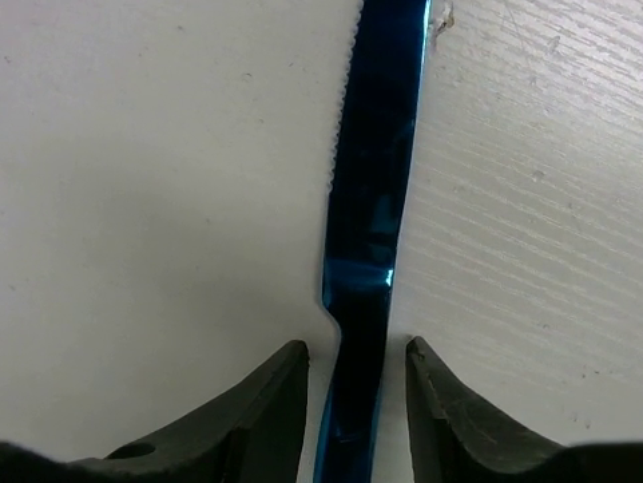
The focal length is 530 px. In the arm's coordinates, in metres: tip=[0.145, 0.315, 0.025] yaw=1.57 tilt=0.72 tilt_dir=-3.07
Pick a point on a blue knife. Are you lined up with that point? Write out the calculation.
Blue knife: pixel (369, 228)
Spot straight below the gripper: (355, 353)
Gap right in the picture ≈ 0.005 m
Gap up in the picture ≈ 0.035 m
Picture right, in the arm's axes = (cos(yaw), sin(yaw)) = (cos(1.57), sin(1.57)) = (0.001, 1.000)
Picture up, in the arm's axes = (-sin(yaw), cos(yaw)) = (-1.000, 0.001)
Move = gap right × picture right + gap up × picture up = 0.005 × (0.001, 1.000) + 0.035 × (-1.000, 0.001) = (-0.035, 0.005) m
Target = tip + move = (0.145, 0.315) + (-0.035, 0.005) = (0.110, 0.320) m
Length of the move = √((-0.035)² + 0.005²) = 0.035 m
Lined up (within 0.02 m)? 0.035 ≥ 0.02, so no
